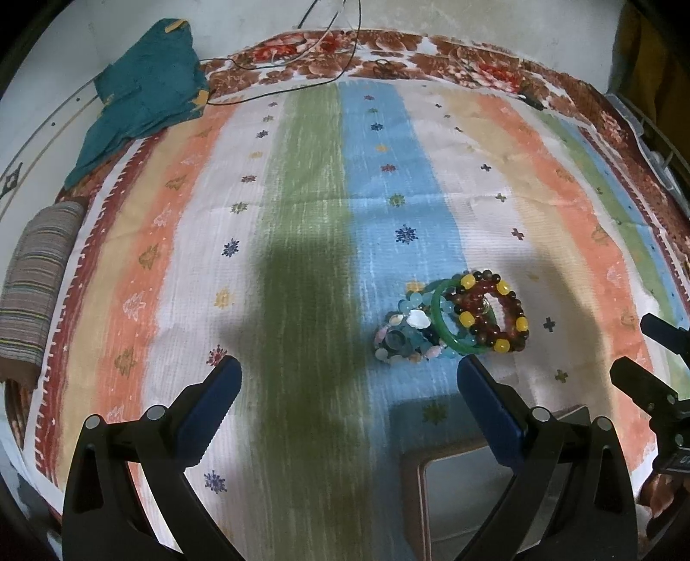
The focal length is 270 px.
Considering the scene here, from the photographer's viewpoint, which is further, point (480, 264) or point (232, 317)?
point (480, 264)

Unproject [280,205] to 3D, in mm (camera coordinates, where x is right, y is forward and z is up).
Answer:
(-80, 293, 93)

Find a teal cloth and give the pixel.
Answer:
(142, 104)

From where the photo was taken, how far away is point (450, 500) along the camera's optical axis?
0.458 ft

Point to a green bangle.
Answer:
(440, 319)

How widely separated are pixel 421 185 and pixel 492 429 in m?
0.291

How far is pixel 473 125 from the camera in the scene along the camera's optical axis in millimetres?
385

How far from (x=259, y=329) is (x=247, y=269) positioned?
2.60 inches

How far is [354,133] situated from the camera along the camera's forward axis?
360 millimetres

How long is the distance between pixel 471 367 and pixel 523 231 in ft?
0.845

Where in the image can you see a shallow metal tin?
(470, 501)

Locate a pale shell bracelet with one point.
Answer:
(399,339)

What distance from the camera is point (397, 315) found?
0.716 feet

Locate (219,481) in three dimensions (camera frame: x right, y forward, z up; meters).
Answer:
(-0.108, 0.155, -0.163)

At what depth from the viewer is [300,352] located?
213mm

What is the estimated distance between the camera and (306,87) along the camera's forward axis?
1.496ft

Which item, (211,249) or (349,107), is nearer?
(211,249)

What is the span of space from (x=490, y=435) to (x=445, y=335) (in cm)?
13.6

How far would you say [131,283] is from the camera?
248 mm

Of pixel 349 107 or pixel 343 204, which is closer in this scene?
pixel 343 204

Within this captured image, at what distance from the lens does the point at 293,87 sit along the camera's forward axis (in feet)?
1.514

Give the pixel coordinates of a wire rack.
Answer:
(656, 143)
